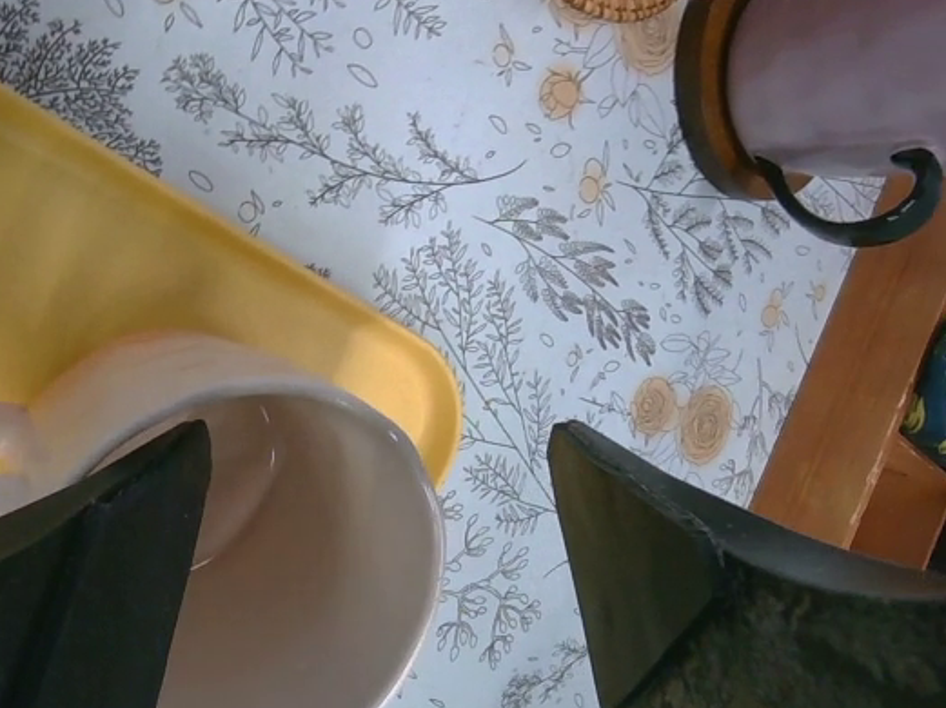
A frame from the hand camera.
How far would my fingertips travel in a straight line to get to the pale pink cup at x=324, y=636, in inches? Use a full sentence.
The pale pink cup at x=324, y=636 sits 2.4 inches from the gripper's fingertips.

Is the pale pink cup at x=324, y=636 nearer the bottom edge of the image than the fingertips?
Yes.

